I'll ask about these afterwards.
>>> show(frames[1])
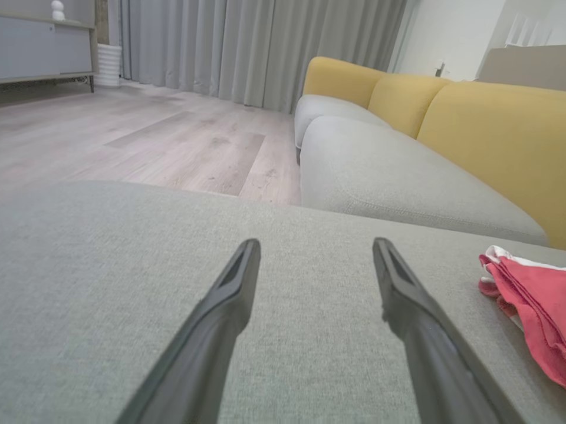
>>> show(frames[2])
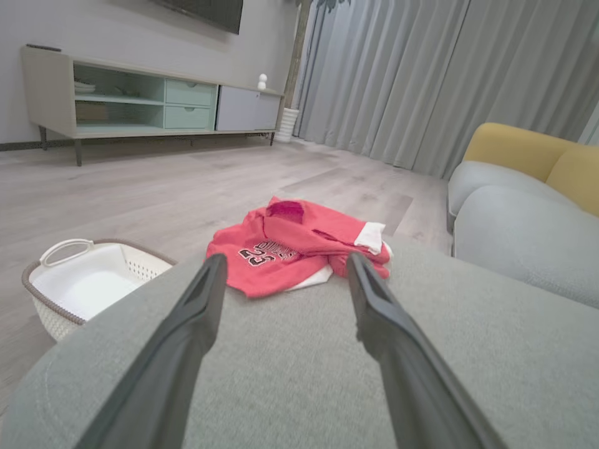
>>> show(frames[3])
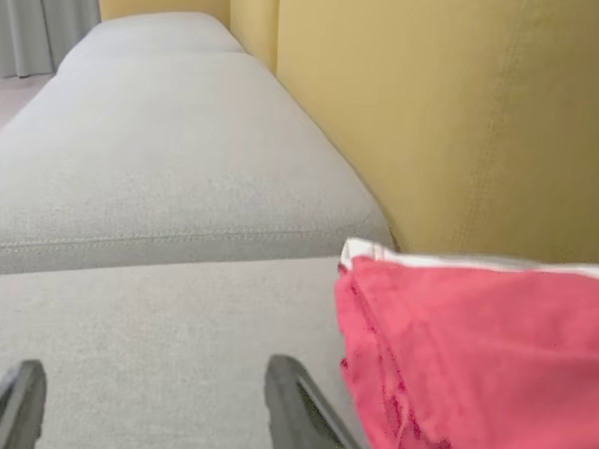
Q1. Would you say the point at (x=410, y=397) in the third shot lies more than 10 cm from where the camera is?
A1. Yes

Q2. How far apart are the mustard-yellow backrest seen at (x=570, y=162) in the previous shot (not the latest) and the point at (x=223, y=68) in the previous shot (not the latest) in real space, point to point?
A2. 265.5 cm

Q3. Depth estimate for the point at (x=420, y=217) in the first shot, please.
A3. 59.0 cm

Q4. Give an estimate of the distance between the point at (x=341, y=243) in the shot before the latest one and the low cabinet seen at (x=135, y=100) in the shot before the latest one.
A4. 177.6 cm

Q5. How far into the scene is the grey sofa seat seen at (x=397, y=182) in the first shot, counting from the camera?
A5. 66.0 cm

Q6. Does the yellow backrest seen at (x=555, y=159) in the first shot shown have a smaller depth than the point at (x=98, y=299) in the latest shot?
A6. No

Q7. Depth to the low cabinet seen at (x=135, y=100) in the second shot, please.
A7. 166.3 cm

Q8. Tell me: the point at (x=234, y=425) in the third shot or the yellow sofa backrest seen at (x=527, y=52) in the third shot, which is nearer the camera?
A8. The point at (x=234, y=425) in the third shot

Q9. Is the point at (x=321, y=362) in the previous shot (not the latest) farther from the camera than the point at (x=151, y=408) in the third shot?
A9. No

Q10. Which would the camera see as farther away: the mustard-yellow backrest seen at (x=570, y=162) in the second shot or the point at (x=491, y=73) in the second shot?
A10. The point at (x=491, y=73) in the second shot

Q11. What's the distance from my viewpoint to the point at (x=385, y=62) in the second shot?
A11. 345.8 cm

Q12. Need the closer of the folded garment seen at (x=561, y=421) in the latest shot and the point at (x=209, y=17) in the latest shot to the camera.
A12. The folded garment seen at (x=561, y=421) in the latest shot

